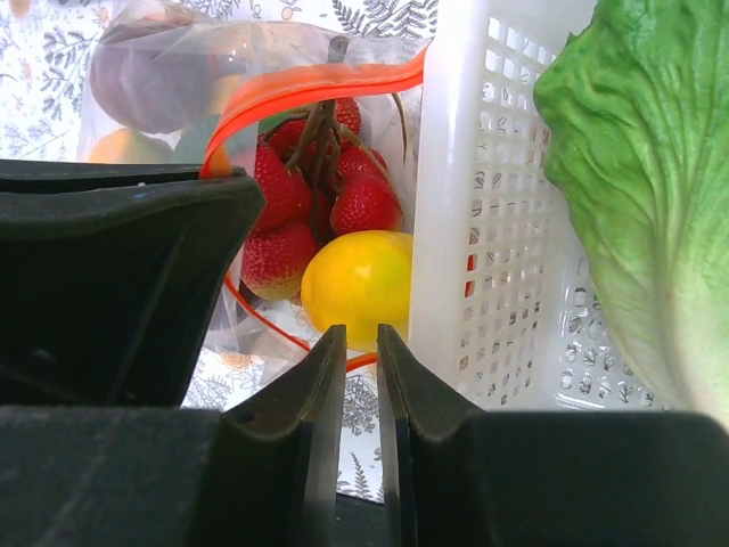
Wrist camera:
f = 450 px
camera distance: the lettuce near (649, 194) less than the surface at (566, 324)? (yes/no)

Yes

